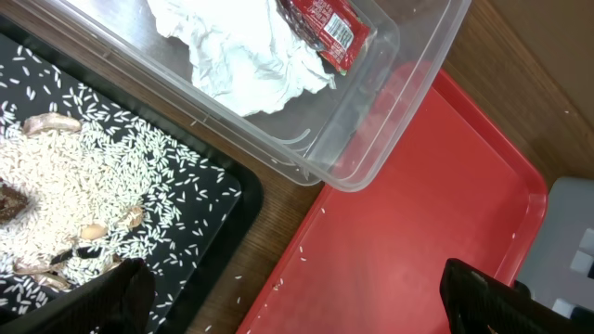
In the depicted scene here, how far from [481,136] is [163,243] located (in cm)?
36.8

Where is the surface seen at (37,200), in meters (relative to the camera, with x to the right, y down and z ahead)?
(-0.183, 0.023, 0.210)

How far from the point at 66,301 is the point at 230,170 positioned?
19.8 centimetres

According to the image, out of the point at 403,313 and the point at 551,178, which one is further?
the point at 551,178

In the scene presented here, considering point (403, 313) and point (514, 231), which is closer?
point (403, 313)

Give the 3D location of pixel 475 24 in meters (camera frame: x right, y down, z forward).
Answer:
(0.211, -0.170, 0.353)

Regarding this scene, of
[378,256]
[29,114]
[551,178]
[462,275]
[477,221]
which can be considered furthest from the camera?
[551,178]

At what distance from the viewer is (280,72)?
250mm

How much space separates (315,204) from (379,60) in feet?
0.507

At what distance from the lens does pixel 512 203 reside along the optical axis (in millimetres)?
394

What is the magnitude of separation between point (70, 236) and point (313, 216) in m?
0.196

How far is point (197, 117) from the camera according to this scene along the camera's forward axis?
0.248 meters

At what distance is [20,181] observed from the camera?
20.6 centimetres

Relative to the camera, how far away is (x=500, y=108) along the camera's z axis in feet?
1.237

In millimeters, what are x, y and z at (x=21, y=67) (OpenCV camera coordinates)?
(-190, -69, 205)

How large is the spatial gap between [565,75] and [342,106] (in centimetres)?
36.4

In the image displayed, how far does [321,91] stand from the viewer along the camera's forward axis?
0.915ft

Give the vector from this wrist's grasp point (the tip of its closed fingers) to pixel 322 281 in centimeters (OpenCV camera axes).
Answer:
(2.6, 8.0, 20.6)

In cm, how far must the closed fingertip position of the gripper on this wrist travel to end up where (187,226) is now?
18.2

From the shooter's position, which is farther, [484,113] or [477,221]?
[477,221]

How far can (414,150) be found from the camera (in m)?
0.331

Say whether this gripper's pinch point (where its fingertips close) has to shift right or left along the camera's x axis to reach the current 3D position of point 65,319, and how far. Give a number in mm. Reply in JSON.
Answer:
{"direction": "left", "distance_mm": 47}

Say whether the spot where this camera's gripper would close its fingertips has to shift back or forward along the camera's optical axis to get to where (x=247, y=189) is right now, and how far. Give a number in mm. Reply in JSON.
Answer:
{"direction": "forward", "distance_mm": 173}

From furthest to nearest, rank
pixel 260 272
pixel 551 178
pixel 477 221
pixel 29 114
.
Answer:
pixel 551 178
pixel 477 221
pixel 260 272
pixel 29 114

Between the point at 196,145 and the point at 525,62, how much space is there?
0.422 metres

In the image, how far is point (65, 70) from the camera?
0.702 feet

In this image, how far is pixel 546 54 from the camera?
1.312 feet
